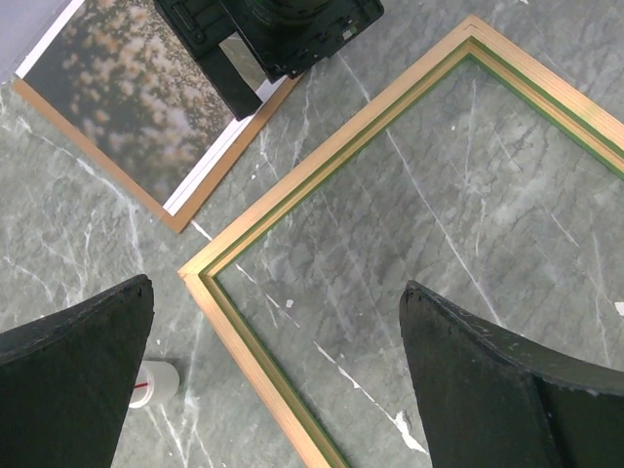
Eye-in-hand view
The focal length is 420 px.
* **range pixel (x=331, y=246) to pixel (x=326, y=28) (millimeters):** 168
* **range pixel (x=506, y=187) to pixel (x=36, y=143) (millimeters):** 485
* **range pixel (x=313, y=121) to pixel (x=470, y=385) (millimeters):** 329
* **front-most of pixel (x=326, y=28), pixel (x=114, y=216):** pixel (x=326, y=28)
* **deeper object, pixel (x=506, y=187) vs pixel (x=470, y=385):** pixel (x=506, y=187)
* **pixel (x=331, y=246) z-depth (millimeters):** 360
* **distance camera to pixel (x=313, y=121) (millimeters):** 389
